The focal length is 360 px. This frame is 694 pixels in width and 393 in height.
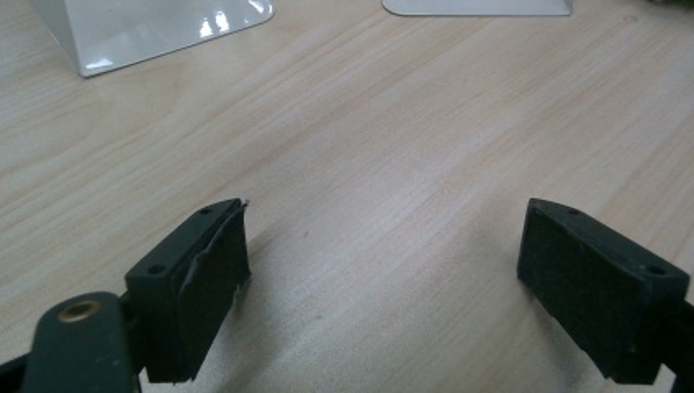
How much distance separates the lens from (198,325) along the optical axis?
0.066m

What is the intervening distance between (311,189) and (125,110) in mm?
80

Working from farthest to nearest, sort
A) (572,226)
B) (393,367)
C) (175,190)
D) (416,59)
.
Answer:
(416,59)
(175,190)
(393,367)
(572,226)

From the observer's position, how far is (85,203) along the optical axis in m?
0.115

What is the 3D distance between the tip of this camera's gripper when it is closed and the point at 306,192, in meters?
0.025

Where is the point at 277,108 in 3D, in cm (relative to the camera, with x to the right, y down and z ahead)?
(-2.7, -3.3, 13.5)

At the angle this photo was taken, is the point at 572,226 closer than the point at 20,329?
Yes

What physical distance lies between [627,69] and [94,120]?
0.213 metres

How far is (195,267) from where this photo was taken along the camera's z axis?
65mm

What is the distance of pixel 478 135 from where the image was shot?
0.426 ft

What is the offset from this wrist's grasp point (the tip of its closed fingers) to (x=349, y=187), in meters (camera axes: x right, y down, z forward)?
(-0.009, -0.011, 0.006)

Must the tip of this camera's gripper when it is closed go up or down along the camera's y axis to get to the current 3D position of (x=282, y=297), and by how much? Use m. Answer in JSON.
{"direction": "down", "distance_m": 0.021}

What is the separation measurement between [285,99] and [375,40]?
5.0cm

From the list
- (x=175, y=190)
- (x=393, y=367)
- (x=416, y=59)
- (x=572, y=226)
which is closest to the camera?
(x=572, y=226)

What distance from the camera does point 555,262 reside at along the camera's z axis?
0.076m

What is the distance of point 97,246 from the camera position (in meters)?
0.108

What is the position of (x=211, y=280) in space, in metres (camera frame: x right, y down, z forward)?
(-0.027, 0.017, 0.071)

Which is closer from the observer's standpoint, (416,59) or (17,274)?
(17,274)

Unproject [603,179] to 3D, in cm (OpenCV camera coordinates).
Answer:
(8.8, -0.6, 12.1)

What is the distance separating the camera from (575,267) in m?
0.071

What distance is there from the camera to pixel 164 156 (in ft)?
0.407

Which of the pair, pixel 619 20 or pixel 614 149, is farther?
pixel 619 20

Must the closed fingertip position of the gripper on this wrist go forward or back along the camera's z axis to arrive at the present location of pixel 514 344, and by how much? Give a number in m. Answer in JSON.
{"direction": "back", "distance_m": 0.018}

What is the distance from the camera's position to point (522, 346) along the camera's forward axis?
96 mm

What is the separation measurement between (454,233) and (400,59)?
0.259 ft

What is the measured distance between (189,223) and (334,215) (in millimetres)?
49

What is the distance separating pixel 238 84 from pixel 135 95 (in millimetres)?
40
